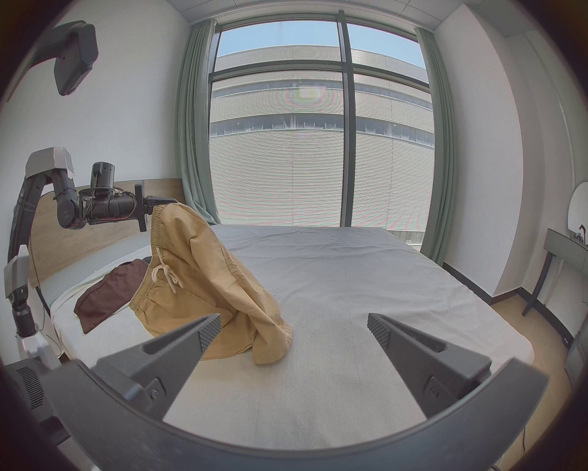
Is the surface at <306, 130> more than 2 m from where the picture was taken? True or false? false
How do the surface at <347, 276> and the surface at <183, 124> compare, which is closer to the camera? Use a full sentence. Of the surface at <347, 276> and the surface at <183, 124>, nearest the camera position is the surface at <347, 276>.
Is the surface at <290, 171> nearer than 0.6 m to the camera or not? True or false? false
Please tell me the depth of the surface at <190, 111> as seen from the camera. Use a full sentence. The range from the camera to the surface at <190, 111> is 1.09 m.
how far away is the surface at <407, 167> from the camera in this shot
Use a full sentence. The surface at <407, 167> sits 1.27 m from the camera.
What's the depth to the surface at <258, 195>? Use a full sentence. The surface at <258, 195> sits 1.49 m from the camera.
